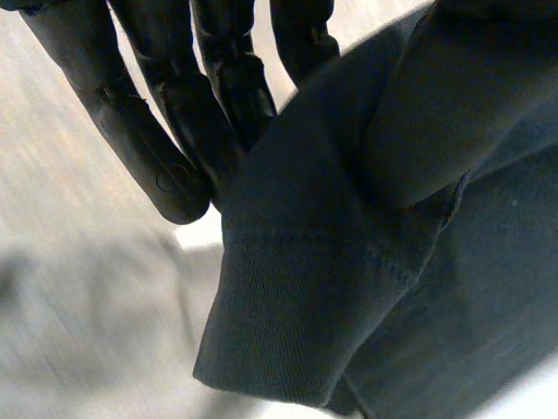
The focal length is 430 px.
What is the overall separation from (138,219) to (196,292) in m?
0.306

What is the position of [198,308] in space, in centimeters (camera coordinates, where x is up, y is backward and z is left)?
(-8.6, -37.3, 7.0)

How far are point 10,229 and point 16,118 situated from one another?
15.8 cm

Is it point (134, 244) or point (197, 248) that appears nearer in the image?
point (134, 244)

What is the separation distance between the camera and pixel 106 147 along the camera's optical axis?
2.071ft

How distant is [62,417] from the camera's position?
28.6 centimetres

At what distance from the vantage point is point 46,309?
1.050ft

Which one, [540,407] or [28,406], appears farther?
[28,406]

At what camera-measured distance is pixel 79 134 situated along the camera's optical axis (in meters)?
0.615

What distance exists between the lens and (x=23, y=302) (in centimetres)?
31.8

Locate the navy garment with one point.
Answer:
(372,318)

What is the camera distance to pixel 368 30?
72.1 cm

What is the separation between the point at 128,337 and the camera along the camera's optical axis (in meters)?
0.332

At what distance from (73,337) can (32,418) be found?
0.191ft

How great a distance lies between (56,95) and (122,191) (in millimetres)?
158

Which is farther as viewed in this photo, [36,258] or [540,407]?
[36,258]

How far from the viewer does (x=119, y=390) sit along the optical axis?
306mm

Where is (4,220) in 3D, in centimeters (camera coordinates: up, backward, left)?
(-1.6, -61.0, 39.1)
